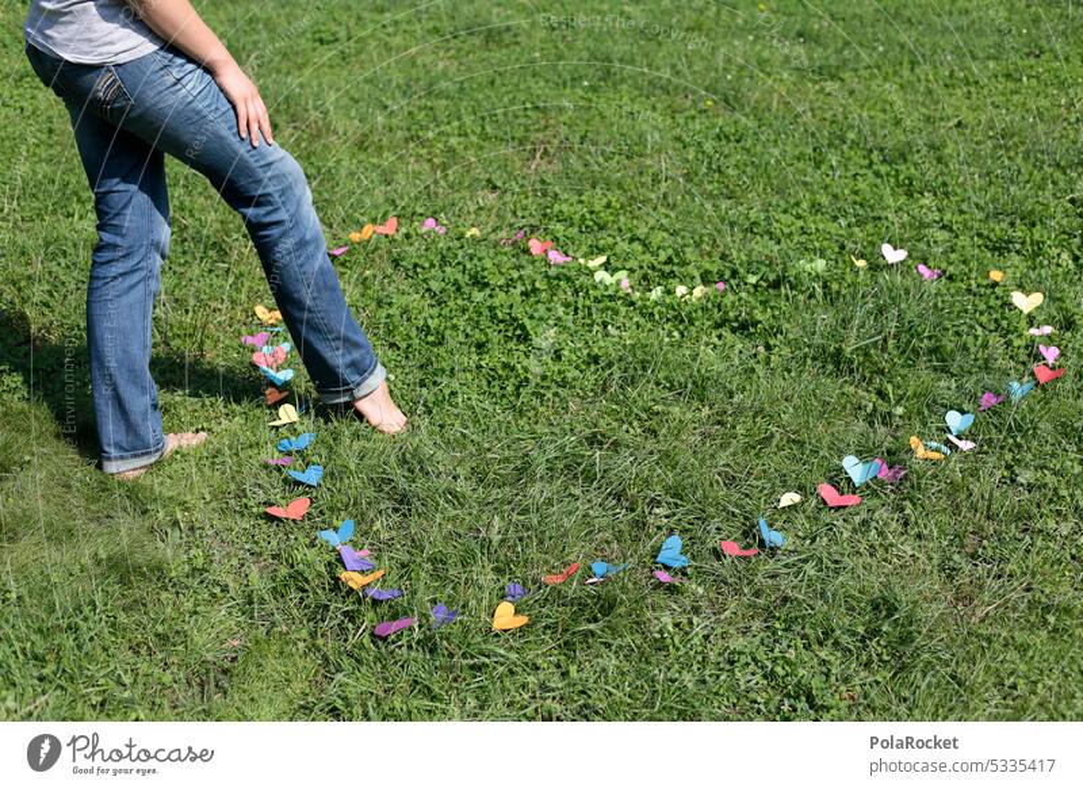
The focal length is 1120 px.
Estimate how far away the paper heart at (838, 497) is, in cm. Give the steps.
Opposite edges: (816, 487), (860, 504)
Real span ≈ 12.3 cm
Span in the image = √((860 - 816)² + (504 - 487)²) = 47 px
Distance from the camera = focal length × real span / span in the image = 1120 × 12.3 / 47 = 293.1 cm
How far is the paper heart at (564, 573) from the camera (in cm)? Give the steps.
Opposite edges: (543, 581), (580, 564)
Real span ≈ 10.0 cm
Span in the image = √((580 - 543)² + (581 - 564)²) = 41 px
Distance from the camera = focal length × real span / span in the image = 1120 × 10.0 / 41 = 273.2 cm
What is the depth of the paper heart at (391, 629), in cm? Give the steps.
Opposite edges: (373, 634), (415, 620)
Real span ≈ 10.3 cm
Span in the image = √((415 - 373)² + (634 - 620)²) = 44 px
Distance from the camera = focal length × real span / span in the image = 1120 × 10.3 / 44 = 262.2 cm
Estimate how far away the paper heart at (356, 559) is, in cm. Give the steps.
Opposite edges: (338, 546), (374, 568)
Real span ≈ 10.4 cm
Span in the image = √((374 - 338)² + (568 - 546)²) = 42 px
Distance from the camera = focal length × real span / span in the image = 1120 × 10.4 / 42 = 277.3 cm
